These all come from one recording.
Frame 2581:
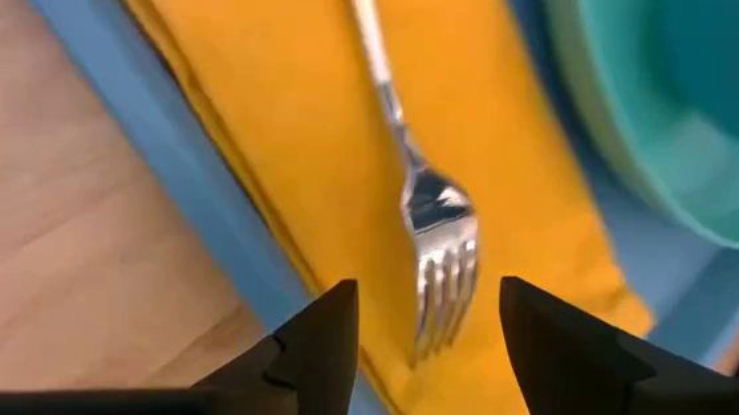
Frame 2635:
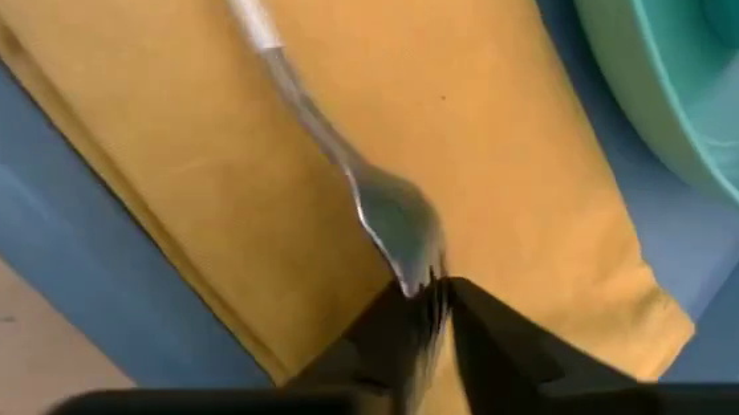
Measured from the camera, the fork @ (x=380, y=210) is 0.094 meters away.
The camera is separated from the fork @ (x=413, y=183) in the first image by 0.128 meters.
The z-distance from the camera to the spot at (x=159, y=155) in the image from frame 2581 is 0.102 meters.
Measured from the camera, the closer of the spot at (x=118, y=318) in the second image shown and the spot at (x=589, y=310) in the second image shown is the spot at (x=118, y=318) in the second image shown.
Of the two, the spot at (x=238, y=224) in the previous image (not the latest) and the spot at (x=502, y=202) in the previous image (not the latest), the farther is the spot at (x=502, y=202) in the previous image (not the latest).
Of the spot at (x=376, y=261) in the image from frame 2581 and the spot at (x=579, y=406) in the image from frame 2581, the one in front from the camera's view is the spot at (x=579, y=406) in the image from frame 2581.
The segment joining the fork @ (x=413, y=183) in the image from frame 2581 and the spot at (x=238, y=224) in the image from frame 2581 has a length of 0.051 meters.
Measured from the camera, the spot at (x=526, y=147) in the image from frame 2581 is 0.164 meters away.
